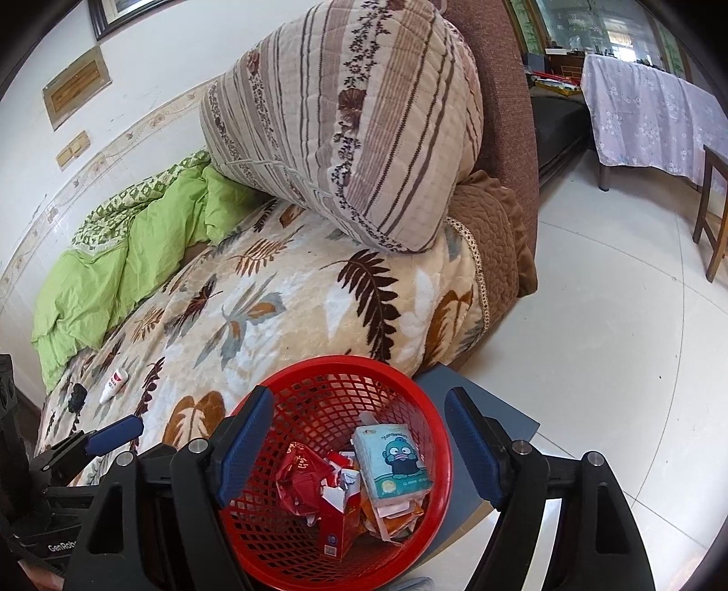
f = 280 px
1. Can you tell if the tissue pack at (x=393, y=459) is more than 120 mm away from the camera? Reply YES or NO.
YES
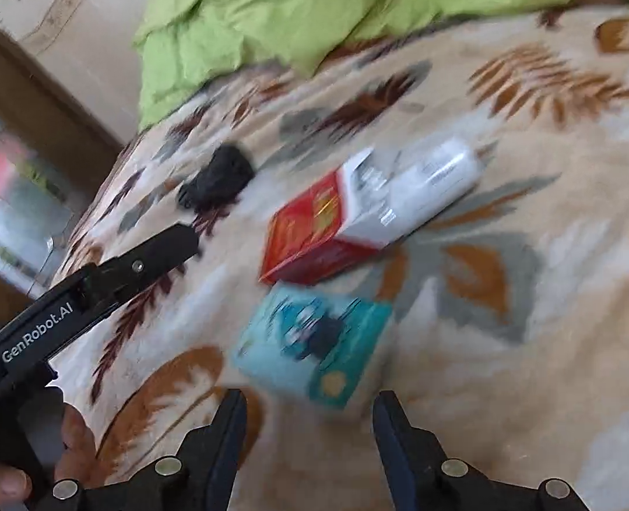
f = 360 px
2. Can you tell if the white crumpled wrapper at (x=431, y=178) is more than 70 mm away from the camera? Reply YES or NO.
YES
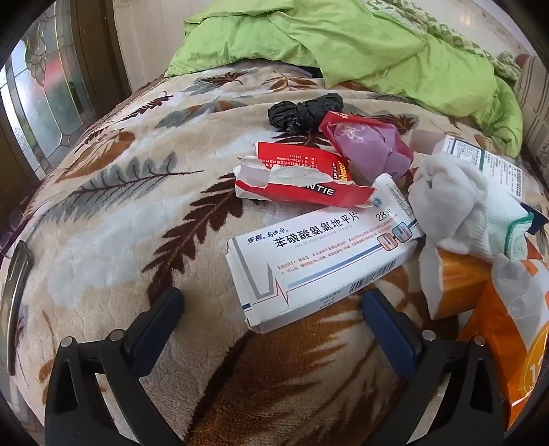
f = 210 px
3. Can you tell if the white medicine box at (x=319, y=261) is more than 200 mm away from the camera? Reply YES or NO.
NO
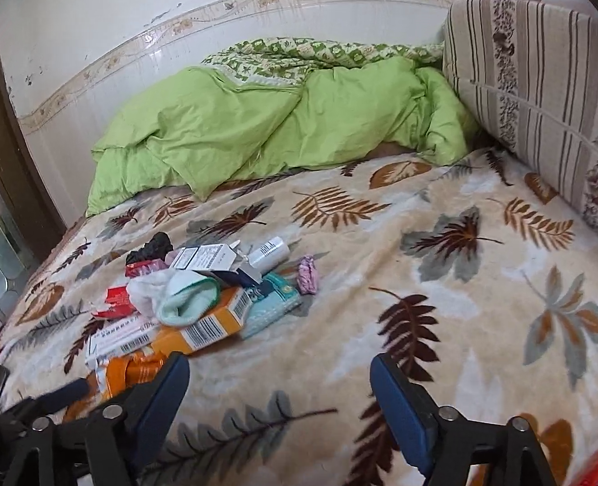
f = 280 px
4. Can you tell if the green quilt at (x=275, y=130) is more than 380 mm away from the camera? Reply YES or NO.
YES
